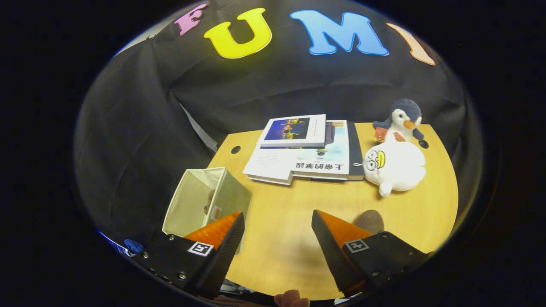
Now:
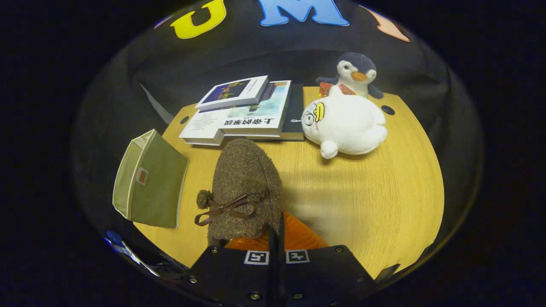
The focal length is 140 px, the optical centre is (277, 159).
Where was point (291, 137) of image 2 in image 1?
[353, 178]
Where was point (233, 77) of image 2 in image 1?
[285, 109]
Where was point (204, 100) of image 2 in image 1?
[265, 137]
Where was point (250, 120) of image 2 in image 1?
[322, 164]
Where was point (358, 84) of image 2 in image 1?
[407, 130]
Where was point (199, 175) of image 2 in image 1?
[266, 208]
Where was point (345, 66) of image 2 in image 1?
[400, 115]
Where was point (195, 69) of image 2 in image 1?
[242, 97]
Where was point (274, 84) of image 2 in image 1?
[331, 123]
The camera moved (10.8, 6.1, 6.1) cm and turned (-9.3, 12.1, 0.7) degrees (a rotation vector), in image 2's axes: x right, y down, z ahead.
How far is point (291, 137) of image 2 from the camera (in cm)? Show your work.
Match in image 1: (353, 178)
Lens distortion: too large to triangulate
Depth by eye ≈ 35.1 cm
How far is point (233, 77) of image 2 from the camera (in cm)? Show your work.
Match in image 1: (285, 109)
Lens distortion: too large to triangulate
Depth by eye ≈ 54.3 cm
